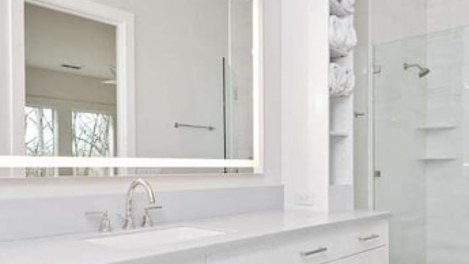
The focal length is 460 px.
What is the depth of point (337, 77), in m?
2.541
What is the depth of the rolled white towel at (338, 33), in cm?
254.7
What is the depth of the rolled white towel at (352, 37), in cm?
261.9
